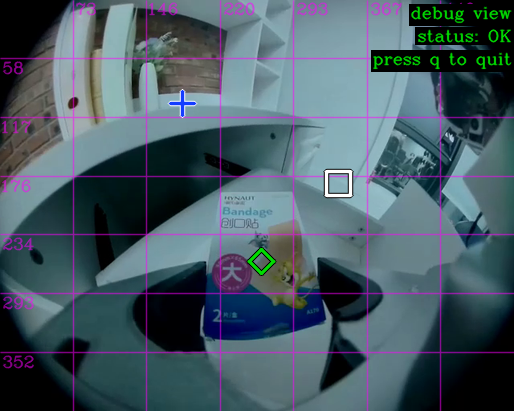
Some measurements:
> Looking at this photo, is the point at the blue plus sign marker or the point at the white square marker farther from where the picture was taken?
The point at the white square marker
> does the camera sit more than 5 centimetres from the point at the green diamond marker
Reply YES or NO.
YES
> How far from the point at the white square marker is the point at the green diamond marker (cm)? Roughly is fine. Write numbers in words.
One hundred seventeen centimetres
